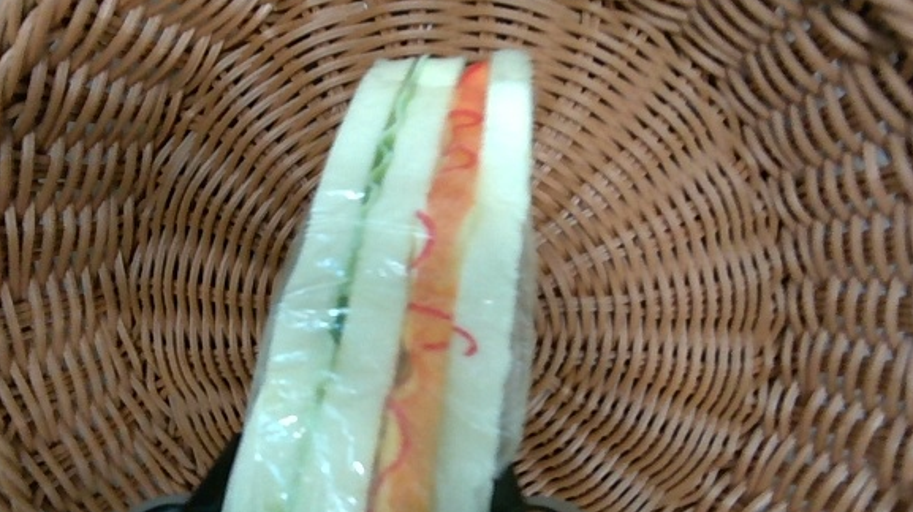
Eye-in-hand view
Input: Moving straight at a fixed speed, which of the basket weave @ (697, 274) or the sandwich @ (412, 337) would take the camera more seconds to touch?
Output: the basket weave
Input: In pixel coordinates, is x of the sandwich @ (412, 337) minus x of the basket weave @ (697, 274) negative or positive?
Output: negative
Input: Pushing the sandwich @ (412, 337) in a straight line until it touches the basket weave @ (697, 274): which way does the sandwich @ (412, 337) travel in the camera's view, right or left?
Output: right
Input: Which would a tape measure from the camera show a bigger reading for, the basket weave @ (697, 274) or the sandwich @ (412, 337)?
Output: the basket weave
